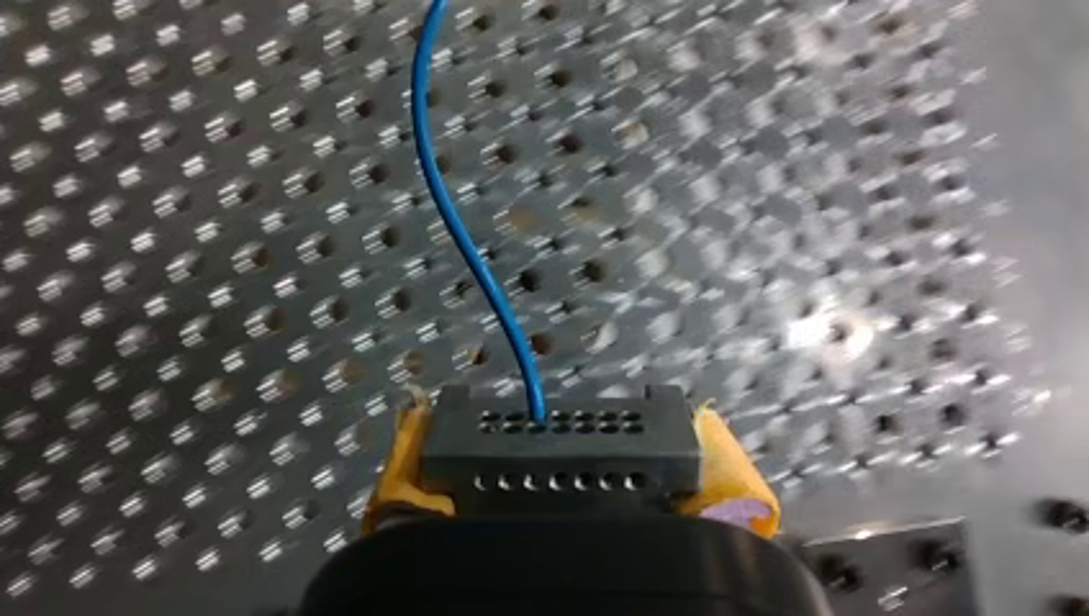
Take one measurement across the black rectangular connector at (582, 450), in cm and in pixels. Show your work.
True span ≈ 4.0 cm
Edges: (424, 452), (696, 449)
Span in the image = √((696 - 424)² + (452 - 449)²) = 272 px
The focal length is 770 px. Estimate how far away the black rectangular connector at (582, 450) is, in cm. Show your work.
Distance from the camera = focal length · true span / span in the image = 770 · 4.0 / 272 = 11.3 cm
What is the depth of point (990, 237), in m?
0.232
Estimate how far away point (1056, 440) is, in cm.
23.4
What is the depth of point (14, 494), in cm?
23.8
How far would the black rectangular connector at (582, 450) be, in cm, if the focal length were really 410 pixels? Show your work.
Distance from the camera = focal length · true span / span in the image = 410 · 4.0 / 272 = 6.0 cm
